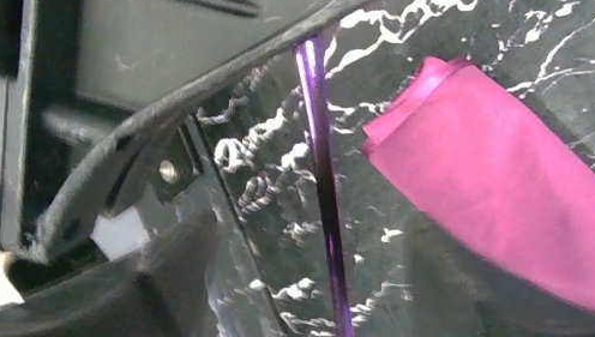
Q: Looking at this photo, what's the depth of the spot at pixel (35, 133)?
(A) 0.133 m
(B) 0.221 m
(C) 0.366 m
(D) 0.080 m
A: (A)
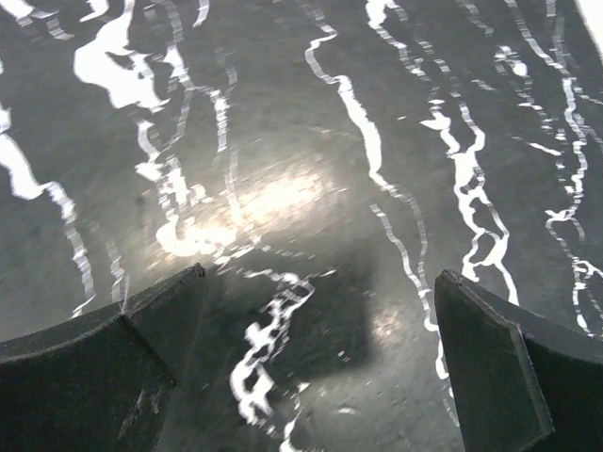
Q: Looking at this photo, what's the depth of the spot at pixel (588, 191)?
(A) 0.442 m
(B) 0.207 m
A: (B)
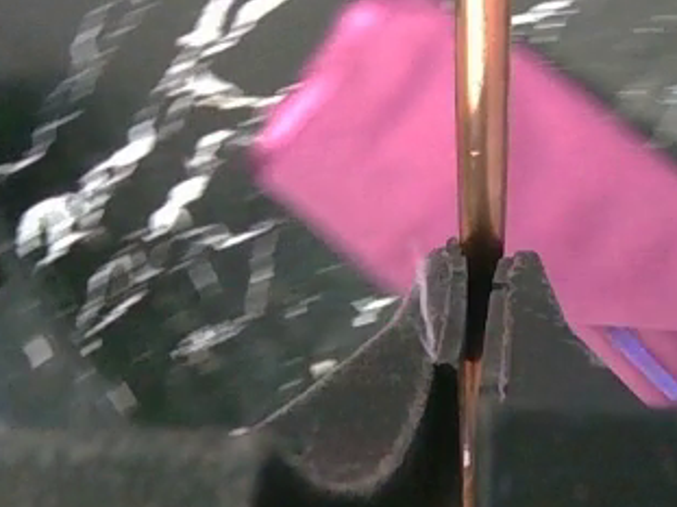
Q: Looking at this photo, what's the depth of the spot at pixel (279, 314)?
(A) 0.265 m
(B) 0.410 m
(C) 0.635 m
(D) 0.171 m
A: (B)
